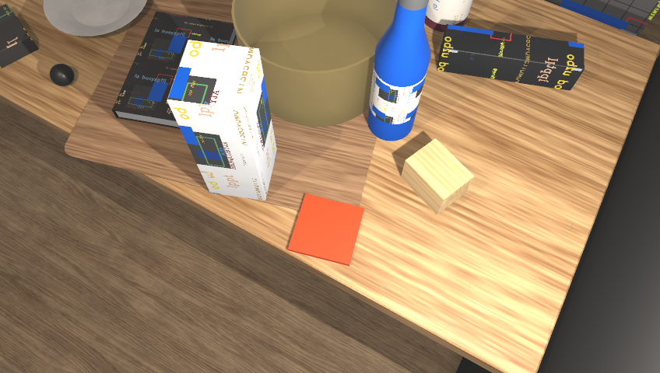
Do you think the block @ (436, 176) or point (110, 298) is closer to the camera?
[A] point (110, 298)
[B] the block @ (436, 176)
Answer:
B
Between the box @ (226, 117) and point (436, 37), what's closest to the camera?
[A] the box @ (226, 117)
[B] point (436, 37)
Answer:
A
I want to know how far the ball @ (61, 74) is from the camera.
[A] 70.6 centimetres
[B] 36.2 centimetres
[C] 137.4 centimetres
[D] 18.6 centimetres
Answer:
A
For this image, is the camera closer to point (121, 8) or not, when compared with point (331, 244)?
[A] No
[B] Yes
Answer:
A
